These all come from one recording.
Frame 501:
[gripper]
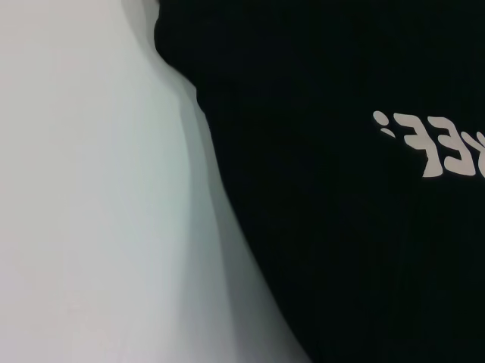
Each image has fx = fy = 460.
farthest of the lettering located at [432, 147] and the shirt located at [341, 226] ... the lettering
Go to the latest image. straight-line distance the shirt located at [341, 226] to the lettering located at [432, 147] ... 0.138 m
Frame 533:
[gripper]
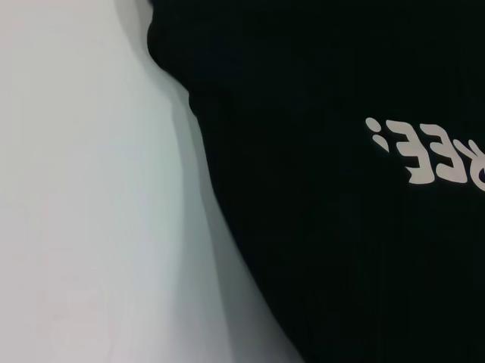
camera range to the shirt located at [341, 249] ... 0.258 m
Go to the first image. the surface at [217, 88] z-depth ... 0.271 m
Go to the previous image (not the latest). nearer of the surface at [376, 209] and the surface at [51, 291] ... the surface at [51, 291]
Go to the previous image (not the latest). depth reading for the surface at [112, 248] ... 0.208 m
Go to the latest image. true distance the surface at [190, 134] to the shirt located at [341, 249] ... 0.106 m
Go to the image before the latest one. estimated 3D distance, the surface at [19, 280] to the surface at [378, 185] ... 0.213 m
